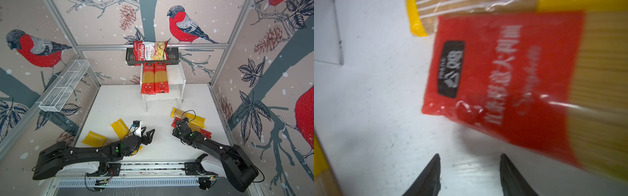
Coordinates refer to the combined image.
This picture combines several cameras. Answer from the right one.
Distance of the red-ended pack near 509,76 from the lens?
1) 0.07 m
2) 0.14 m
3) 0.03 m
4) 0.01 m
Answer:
1)
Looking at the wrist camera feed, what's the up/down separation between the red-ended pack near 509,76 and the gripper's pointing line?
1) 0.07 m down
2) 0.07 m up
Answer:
2)
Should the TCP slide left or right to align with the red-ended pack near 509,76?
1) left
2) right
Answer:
2)
